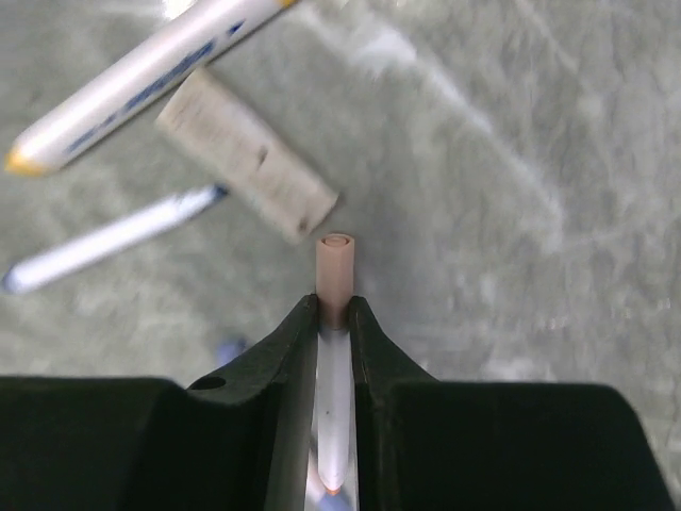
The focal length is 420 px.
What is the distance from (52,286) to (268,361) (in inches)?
4.50

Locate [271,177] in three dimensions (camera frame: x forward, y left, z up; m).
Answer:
(0.124, 0.023, 0.023)

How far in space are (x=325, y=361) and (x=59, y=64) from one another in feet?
0.42

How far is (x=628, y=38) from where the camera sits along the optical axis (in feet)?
0.39

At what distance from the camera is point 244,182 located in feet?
0.41

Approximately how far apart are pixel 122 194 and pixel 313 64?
0.07 meters

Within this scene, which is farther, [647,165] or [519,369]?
[519,369]

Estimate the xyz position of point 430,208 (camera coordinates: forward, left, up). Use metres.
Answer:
(0.142, -0.028, 0.015)

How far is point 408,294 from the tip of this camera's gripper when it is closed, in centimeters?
2.9

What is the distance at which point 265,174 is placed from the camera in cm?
12.4

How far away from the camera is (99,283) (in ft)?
0.50

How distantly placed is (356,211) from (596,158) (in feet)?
0.26

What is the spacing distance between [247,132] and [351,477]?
0.567ft

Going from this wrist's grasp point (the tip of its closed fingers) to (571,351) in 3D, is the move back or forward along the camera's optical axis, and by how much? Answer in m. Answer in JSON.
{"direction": "forward", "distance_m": 0.023}

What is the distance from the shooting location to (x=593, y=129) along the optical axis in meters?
0.13

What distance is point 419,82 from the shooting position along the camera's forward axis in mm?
123

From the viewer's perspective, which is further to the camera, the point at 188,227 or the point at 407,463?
the point at 188,227

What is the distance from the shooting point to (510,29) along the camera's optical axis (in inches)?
4.61

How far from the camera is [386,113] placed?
0.13 meters

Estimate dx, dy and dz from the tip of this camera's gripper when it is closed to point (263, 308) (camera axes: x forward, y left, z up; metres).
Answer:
(0.010, 0.027, -0.002)

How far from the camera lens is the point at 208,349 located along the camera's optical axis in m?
0.17

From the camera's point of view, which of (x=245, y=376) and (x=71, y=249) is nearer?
(x=245, y=376)

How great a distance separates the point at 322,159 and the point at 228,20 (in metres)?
0.05

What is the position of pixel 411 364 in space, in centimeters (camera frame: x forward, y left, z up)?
(8.6, -1.3, -2.3)

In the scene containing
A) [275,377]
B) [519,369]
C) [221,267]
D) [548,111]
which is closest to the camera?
[275,377]

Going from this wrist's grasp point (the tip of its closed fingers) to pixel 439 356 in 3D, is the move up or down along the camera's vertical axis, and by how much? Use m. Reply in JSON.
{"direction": "down", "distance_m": 0.024}

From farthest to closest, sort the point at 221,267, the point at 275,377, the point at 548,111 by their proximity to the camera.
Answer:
the point at 221,267
the point at 548,111
the point at 275,377
